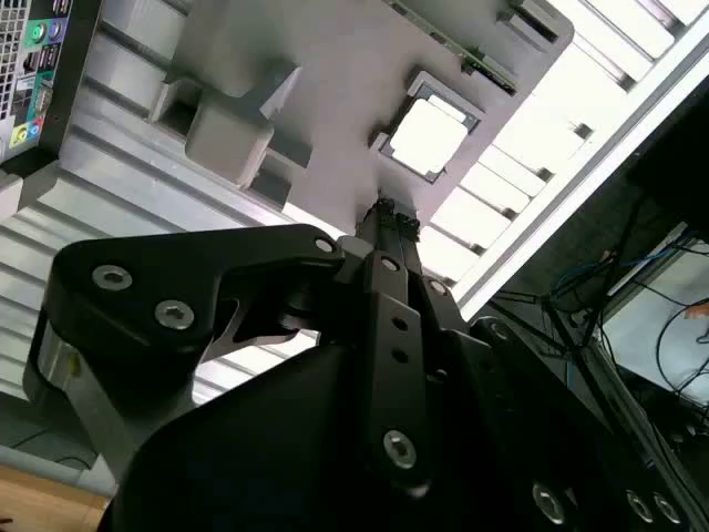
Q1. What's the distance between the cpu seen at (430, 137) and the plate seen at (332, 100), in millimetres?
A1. approx. 72 mm

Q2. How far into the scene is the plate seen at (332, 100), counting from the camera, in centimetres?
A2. approx. 30.4 cm

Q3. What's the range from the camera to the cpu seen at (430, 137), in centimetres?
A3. approx. 30.3 cm

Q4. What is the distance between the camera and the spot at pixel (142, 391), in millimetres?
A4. approx. 69 mm

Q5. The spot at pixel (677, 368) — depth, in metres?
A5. approx. 1.434 m

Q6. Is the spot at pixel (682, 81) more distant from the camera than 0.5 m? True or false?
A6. false

